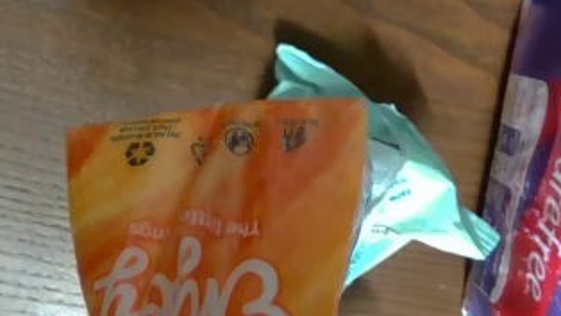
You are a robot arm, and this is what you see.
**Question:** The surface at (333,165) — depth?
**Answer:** approx. 7.9 cm

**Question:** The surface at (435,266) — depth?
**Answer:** approx. 22.3 cm

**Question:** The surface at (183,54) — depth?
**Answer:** approx. 17.6 cm

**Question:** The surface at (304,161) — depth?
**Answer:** approx. 7.9 cm

